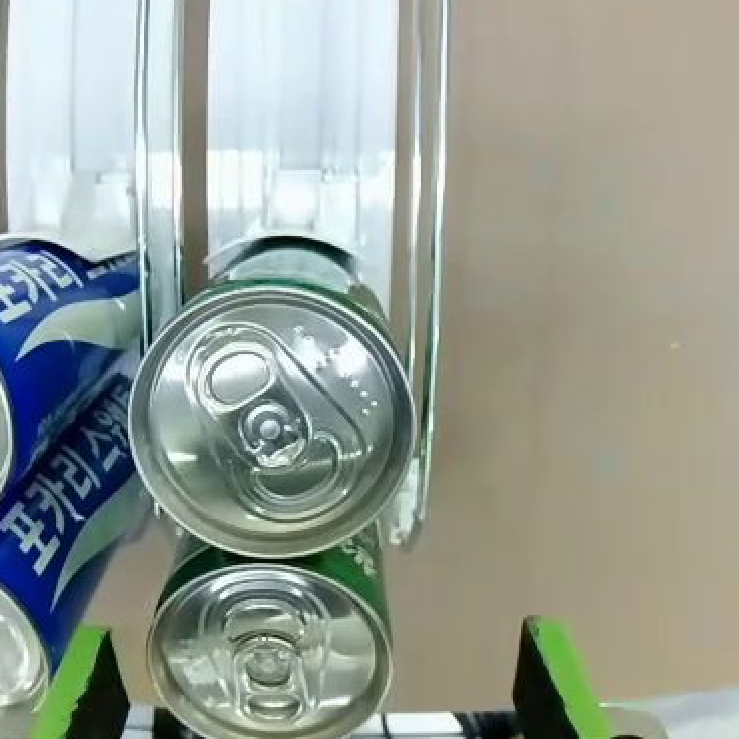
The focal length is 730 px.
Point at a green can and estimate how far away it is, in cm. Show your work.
Location: (269, 651)
Edge pixels: (146, 650), (389, 639)
Span in the image = √((389 - 146)² + (650 - 639)²) = 243 px
Real span ≈ 5.0 cm
Depth = focal length × real span / span in the image = 730 × 5.0 / 243 = 15.0 cm
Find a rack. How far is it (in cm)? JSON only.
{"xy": [25, 81], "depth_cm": 22.7}
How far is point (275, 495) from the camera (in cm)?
13.1
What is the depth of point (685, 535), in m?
0.299
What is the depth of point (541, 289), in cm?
26.2
